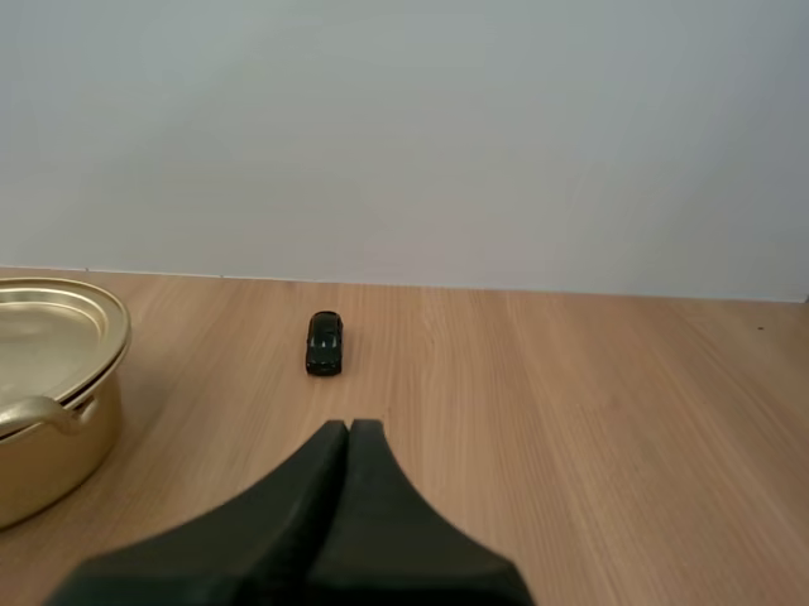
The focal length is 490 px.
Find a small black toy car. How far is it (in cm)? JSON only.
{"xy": [324, 341], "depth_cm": 38.1}
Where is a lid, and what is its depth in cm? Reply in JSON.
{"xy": [63, 327], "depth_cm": 28.9}
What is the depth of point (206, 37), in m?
0.386
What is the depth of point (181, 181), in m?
0.448
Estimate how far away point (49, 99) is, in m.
0.410
